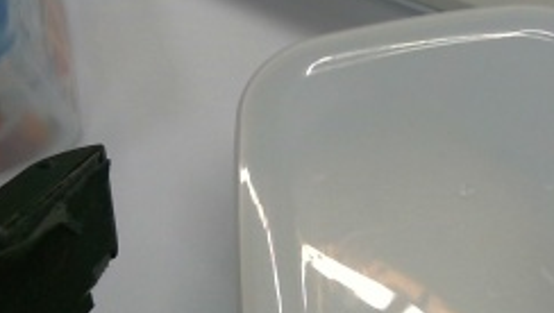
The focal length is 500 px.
the surface at (126, 53) distance from lens	27 centimeters.
depth at the surface at (35, 112)	21 centimeters.
depth excess of the surface at (119, 107) over the surface at (10, 232)	18 centimeters.
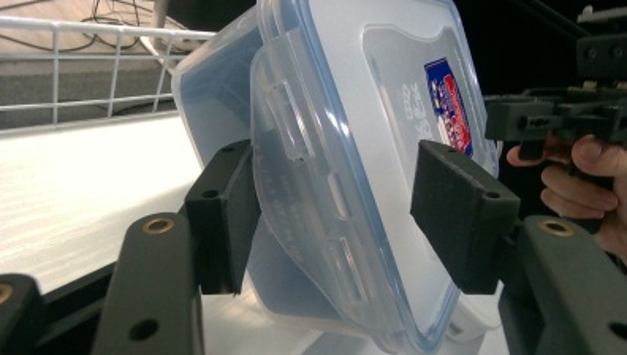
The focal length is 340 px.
the surface at (38, 324) distance from lens	6 centimeters.
depth at the surface at (165, 221)	8 centimeters.
depth excess of the surface at (570, 179) over the surface at (453, 238)	17 centimeters.
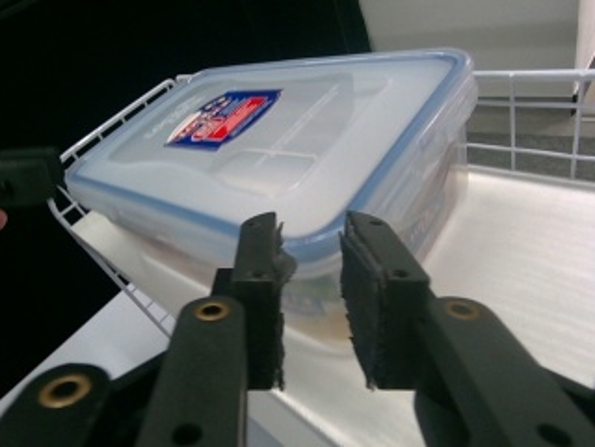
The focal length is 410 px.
the surface at (231, 38) distance from lens	129 centimeters.
depth at the surface at (504, 220)	18 centimeters.
depth excess of the surface at (309, 354) over the surface at (452, 313)	10 centimeters.
